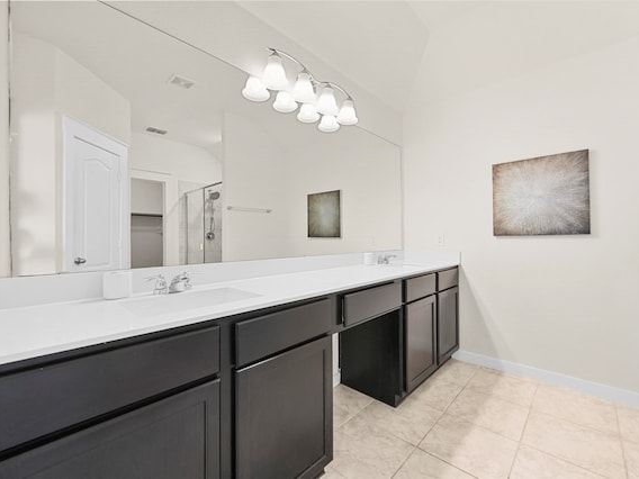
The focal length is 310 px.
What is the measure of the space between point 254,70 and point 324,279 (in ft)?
4.21

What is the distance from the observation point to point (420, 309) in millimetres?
2063

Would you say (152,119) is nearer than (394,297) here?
Yes

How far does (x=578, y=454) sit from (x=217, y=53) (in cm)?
273

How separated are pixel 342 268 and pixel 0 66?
6.42ft

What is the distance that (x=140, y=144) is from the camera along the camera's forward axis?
4.54 feet

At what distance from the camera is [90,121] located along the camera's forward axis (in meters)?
1.22

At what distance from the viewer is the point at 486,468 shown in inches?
56.1

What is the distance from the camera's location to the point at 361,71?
2.42 meters

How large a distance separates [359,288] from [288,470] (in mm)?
807

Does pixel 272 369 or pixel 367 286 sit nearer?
pixel 272 369

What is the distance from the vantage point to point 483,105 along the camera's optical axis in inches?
98.5

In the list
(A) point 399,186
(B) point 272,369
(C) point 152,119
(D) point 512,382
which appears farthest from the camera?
(A) point 399,186

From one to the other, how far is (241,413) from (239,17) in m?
1.96

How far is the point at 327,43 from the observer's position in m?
2.12

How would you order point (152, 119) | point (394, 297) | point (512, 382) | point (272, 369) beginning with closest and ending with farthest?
point (272, 369) → point (152, 119) → point (394, 297) → point (512, 382)

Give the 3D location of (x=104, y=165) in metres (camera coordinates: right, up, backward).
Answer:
(-0.88, 0.30, -1.26)

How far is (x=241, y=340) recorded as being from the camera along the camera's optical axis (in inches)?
40.2

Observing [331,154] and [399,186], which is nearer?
[331,154]

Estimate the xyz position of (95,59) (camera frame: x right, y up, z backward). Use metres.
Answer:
(-0.89, 0.72, -1.24)

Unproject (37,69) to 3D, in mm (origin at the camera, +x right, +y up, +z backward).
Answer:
(-1002, 606, -1106)

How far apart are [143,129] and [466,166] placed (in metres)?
2.35

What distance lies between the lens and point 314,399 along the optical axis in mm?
1290
